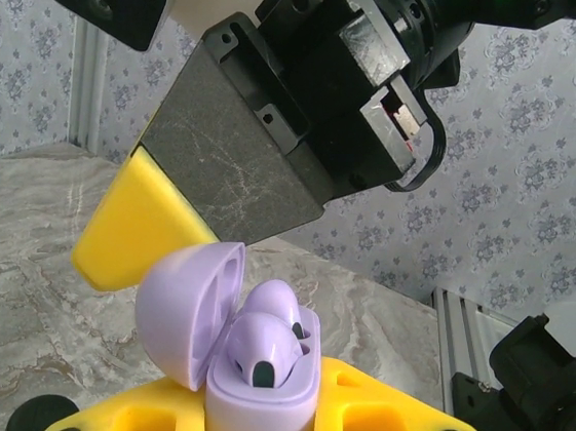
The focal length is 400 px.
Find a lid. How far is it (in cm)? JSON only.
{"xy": [187, 298], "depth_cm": 6.7}
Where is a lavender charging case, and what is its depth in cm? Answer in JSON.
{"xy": [193, 328], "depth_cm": 6.6}
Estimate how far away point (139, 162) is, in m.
0.096
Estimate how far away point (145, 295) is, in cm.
7.1
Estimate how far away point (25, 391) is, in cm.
32.0
